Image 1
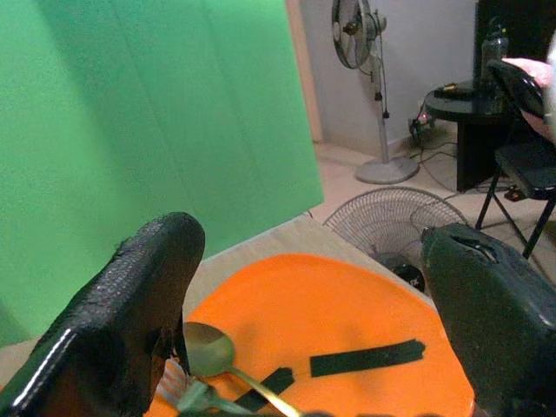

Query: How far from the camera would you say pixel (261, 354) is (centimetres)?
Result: Roughly 27.4 cm.
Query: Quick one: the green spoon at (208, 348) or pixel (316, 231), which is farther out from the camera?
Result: Pixel (316, 231) is further away.
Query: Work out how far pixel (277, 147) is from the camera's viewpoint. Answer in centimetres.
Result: The depth is 42.4 cm.
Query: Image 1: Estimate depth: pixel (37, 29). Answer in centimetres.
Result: It's roughly 29.5 cm from the lens.
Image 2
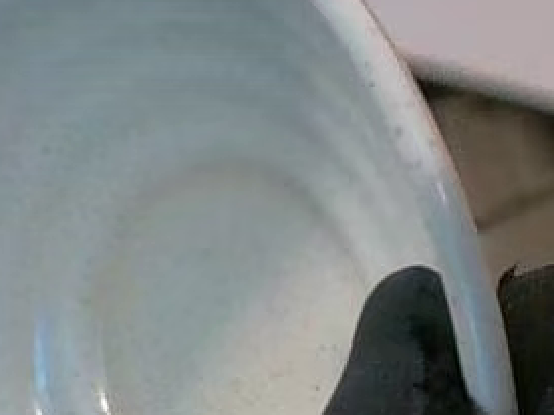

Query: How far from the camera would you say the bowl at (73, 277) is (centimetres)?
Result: Its depth is about 15.3 cm.
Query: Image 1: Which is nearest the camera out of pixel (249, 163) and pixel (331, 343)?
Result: Pixel (331, 343).
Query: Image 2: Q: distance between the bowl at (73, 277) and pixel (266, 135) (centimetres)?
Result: About 5.2 cm apart.
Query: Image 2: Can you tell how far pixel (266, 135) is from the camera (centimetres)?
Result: Pixel (266, 135) sits about 12.1 cm away.
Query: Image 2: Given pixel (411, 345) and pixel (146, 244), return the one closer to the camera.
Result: Pixel (411, 345) is closer.
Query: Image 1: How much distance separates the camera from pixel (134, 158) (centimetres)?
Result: It's about 36.0 cm away.
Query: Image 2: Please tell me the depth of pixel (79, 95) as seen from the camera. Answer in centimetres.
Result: Roughly 13.8 cm.
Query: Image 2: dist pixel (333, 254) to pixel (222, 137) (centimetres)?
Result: Around 2.5 cm, point to point.
